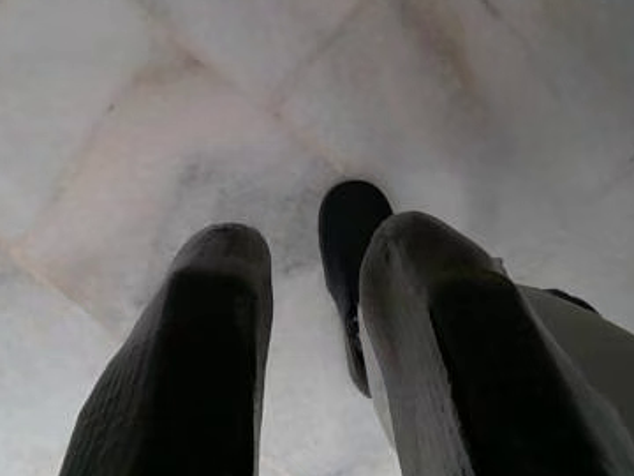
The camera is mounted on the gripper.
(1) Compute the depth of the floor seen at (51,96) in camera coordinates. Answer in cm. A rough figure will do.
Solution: 63cm.
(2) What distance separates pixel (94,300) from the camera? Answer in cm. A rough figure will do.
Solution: 65cm.
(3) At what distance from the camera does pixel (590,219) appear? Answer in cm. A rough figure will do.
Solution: 66cm.
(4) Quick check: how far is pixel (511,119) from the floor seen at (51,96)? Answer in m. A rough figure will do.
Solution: 0.42m.
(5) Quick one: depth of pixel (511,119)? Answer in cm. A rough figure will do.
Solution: 64cm.
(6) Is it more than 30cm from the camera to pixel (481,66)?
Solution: Yes.
